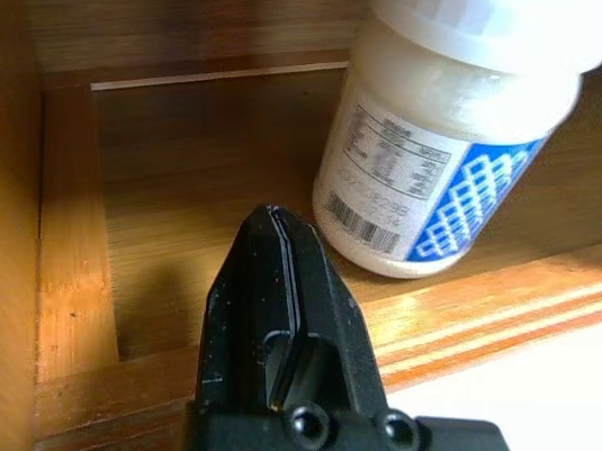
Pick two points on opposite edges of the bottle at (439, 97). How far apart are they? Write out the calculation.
Real size ≈ 5.4 cm
Opposite edges: (348, 69), (551, 132)
Apparent size = √((551 − 348)² + (132 − 69)²) = 213 px
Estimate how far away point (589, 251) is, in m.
0.161
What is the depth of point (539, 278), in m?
0.143
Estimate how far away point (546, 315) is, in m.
0.134
